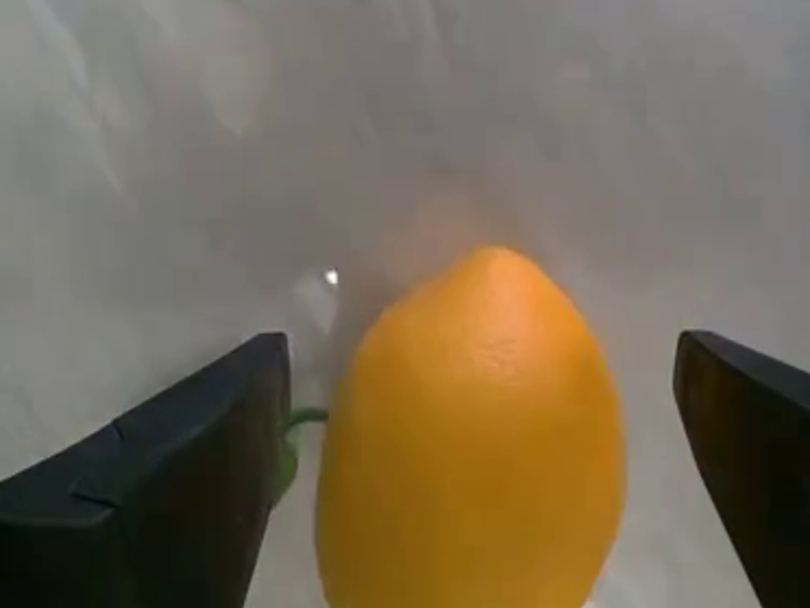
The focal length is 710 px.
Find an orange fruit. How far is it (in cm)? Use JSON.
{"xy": [469, 436], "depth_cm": 11.6}
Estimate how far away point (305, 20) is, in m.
0.14
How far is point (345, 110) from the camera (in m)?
0.15
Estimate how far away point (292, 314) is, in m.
0.15
